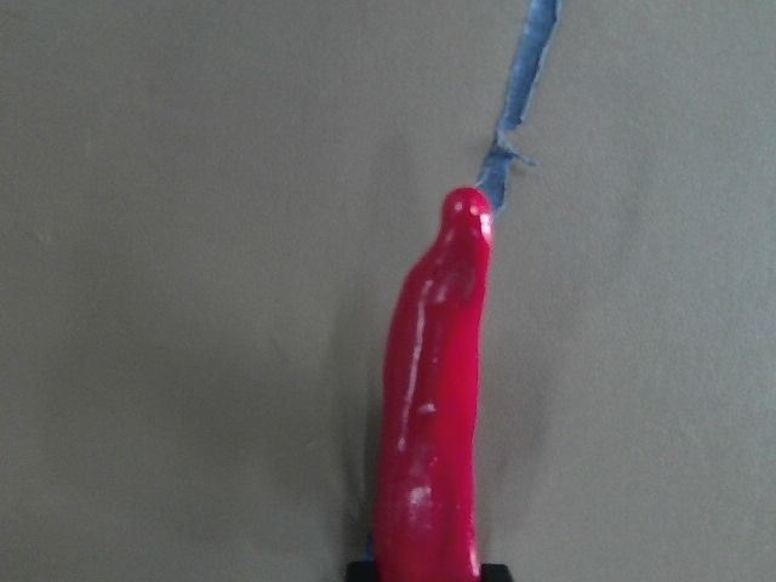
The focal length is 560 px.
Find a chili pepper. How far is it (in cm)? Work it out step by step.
Position in the image: (437, 400)
Endpoints: (384, 382), (479, 386)
Apparent size = sqrt((479 - 384)^2 + (386 - 382)^2) = 95 px
Real size ≈ 2.5 cm
Depth = focal length * real size / apparent size = 560 * 2.5 / 95 = 14.7 cm
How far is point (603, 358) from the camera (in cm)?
16.2
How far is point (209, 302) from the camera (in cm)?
15.6
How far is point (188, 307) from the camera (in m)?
0.16
